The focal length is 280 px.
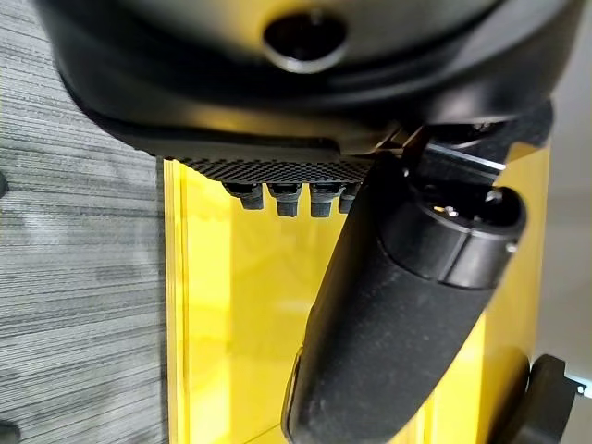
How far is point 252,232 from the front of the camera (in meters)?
0.500

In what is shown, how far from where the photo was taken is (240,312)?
0.493 metres

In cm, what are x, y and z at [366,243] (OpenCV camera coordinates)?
(1.6, 0.3, 7.8)

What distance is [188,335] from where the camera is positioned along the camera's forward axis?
43.5cm

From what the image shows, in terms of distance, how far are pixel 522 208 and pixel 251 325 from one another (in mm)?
500

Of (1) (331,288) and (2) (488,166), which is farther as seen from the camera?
(1) (331,288)

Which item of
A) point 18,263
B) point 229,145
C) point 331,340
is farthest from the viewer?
point 18,263

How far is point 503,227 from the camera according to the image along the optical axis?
6.8 centimetres

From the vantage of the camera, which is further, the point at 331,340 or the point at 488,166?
the point at 331,340

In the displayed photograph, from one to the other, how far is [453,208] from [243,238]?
444 millimetres

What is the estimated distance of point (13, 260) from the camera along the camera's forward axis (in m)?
0.423

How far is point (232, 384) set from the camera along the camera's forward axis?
19.47 inches

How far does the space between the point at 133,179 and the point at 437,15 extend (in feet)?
1.955

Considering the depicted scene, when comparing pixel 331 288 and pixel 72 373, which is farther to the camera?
pixel 72 373

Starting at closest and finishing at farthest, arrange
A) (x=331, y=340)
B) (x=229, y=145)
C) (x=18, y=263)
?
(x=229, y=145) → (x=331, y=340) → (x=18, y=263)

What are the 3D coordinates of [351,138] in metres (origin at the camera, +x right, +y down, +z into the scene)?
(0.010, -0.022, 0.064)

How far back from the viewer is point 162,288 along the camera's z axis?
0.567 m

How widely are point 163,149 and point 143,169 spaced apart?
55.2cm

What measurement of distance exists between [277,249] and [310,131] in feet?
1.606

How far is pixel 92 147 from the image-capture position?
478mm

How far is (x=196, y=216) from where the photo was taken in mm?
431

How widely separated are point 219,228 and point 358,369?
1.326 ft

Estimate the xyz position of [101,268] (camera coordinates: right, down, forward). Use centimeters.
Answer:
(-36.8, 6.2, 49.8)
